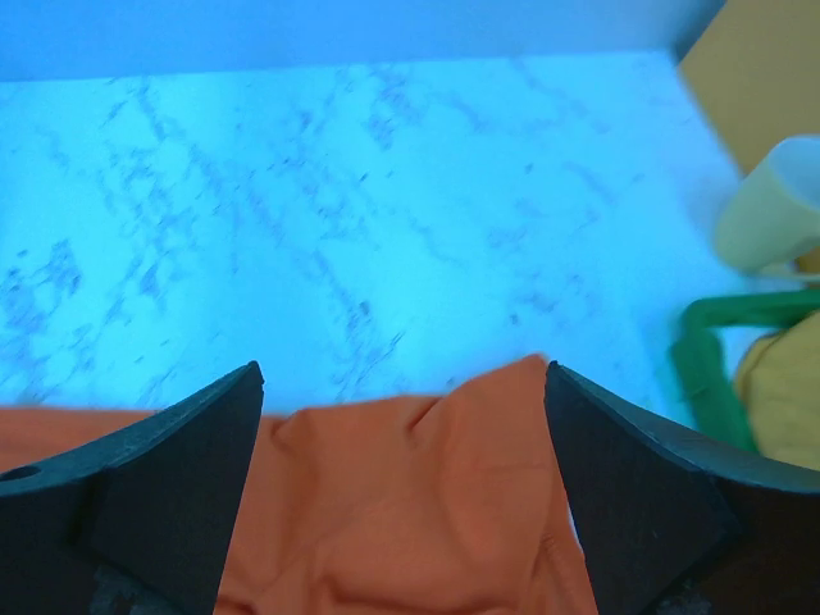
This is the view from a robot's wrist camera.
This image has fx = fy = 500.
To bring the tool in line with the green basket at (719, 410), nudge it right.
The left-right offset of the cream mug with respect to the end effector is 29.6 centimeters to the right.
The orange cloth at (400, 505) lies roughly 20.6 centimeters from the fingertips.
